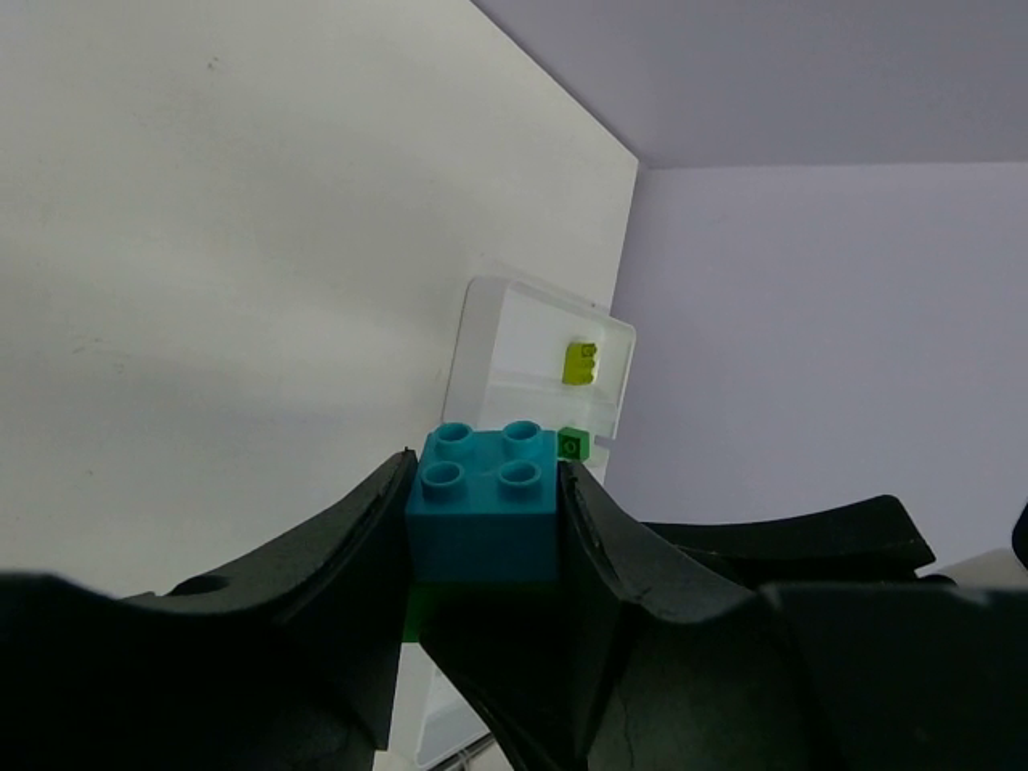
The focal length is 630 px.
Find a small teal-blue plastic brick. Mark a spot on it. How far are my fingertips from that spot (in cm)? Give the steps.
Where the fingertips would meet: pixel (486, 464), depth ~ 14.9 cm
Small teal-blue plastic brick: pixel (484, 497), depth ~ 12.7 cm
Ahead = object depth - fingertip depth = 12.7 - 14.9 = -2.2 cm
Right of the fingertips ~ 0.0 cm
Down from the fingertips ~ 0.4 cm
Distance = sqrt(ahead**2 + right**2 + down**2) = sqrt((-2.2)**2 + 0.0**2 + 0.4**2) = 2.2 cm
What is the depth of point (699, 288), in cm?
74.8
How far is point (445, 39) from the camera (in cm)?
47.7
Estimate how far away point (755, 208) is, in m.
0.716
